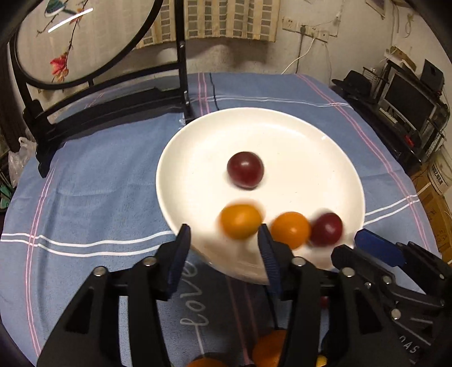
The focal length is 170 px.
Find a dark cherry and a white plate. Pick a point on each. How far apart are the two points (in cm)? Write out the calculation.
Dark cherry: at (245, 167), depth ≈ 17.6 cm
White plate: at (310, 177), depth ≈ 21.5 cm
Gap across the image ≈ 9.5 cm
Depth gap = 21.5 − 17.6 = 3.9 cm
Distance = √(gap across the image² + depth gap²) = √(9.5² + 3.9²) = 10.3 cm
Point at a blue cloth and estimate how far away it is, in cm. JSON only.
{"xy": [95, 213], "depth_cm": 17.6}
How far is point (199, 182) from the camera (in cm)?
20.4
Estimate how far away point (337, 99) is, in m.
0.38
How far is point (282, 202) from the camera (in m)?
0.19
